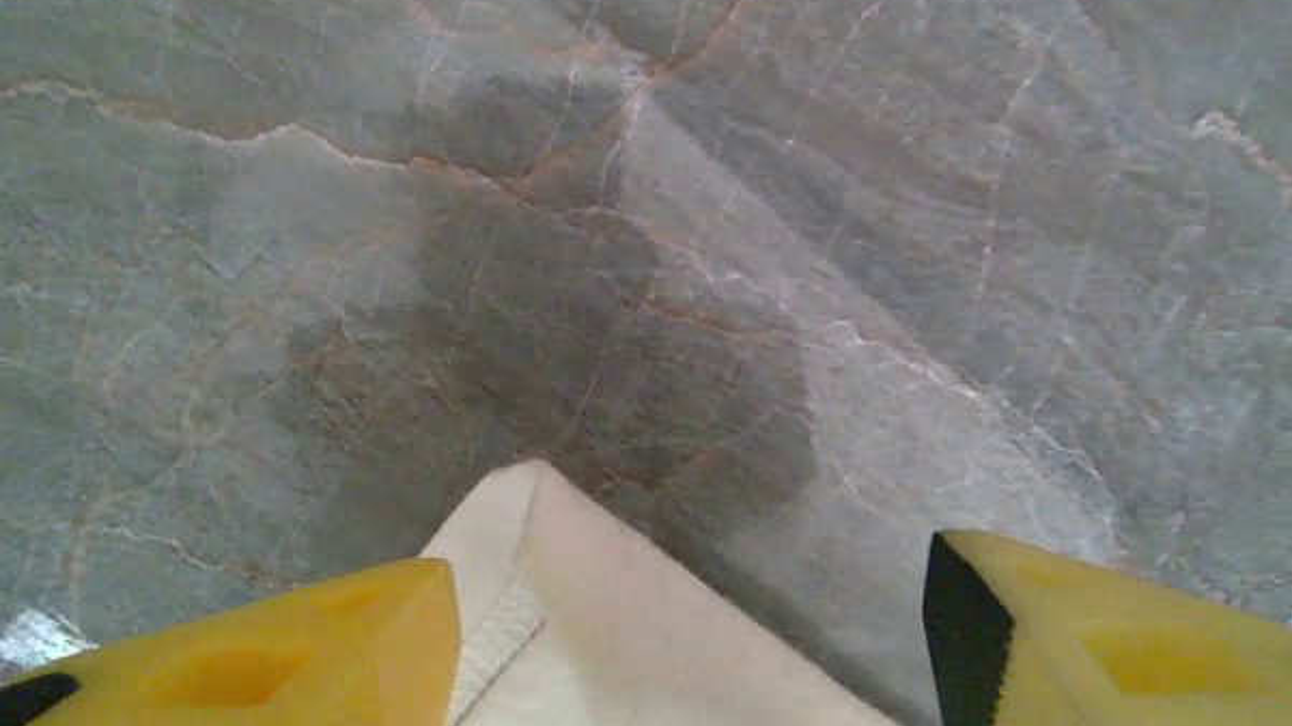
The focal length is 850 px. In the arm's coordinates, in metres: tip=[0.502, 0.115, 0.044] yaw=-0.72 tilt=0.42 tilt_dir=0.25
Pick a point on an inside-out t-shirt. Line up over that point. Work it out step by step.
Inside-out t-shirt: at (593, 660)
Where the gripper would land: (644, 487)
Offset right in the picture ≈ -0.009 m
Offset up in the picture ≈ -0.025 m
Picture right, in the arm's axes = (cos(yaw), sin(yaw)) = (cos(-0.72), sin(-0.72)) = (0.752, -0.659)
Picture up, in the arm's axes = (-sin(yaw), cos(yaw)) = (0.659, 0.752)
Move = offset right * picture right + offset up * picture up = -0.009 * (0.752, -0.659) + (-0.025) * (0.659, 0.752) = (-0.023, -0.013) m
New position = tip + move = (0.502, 0.115) + (-0.023, -0.013) = (0.479, 0.102) m
Length of the move = sqrt((-0.023)^2 + (-0.013)^2) = 0.026 m
Lined up before the move (within 0.02 m)? 0.026 >= 0.02, so no
